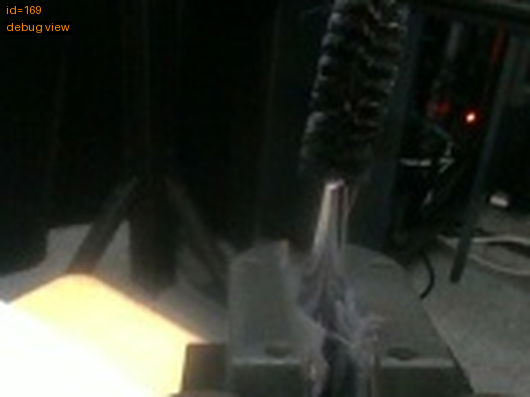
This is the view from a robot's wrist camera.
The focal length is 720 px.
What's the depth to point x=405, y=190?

The distance between the lens and point x=405, y=190 is 1.78 m.

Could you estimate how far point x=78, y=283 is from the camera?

The distance from the camera to point x=78, y=283 comes out to 0.65 m.

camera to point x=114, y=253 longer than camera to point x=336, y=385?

yes

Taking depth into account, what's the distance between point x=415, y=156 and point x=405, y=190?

Measured in 3D, the distance from point x=415, y=156 to point x=405, y=190 is 0.08 m.

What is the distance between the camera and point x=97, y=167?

From the lens, point x=97, y=167 is about 1.58 m away.

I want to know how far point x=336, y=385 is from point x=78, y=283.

Taking depth into account, point x=336, y=385 and point x=78, y=283 are 0.60 m apart.

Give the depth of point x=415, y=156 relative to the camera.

Point x=415, y=156 lies at roughly 1.78 m from the camera.

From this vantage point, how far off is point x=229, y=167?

From where the picture was taken, point x=229, y=167 is about 1.62 m away.

